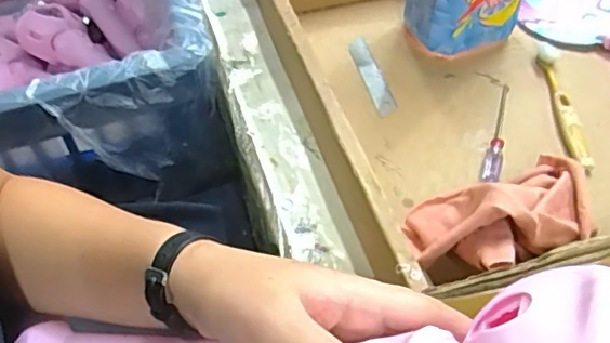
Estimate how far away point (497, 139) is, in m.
0.466
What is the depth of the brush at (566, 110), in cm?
48.8
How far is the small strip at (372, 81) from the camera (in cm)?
51.9
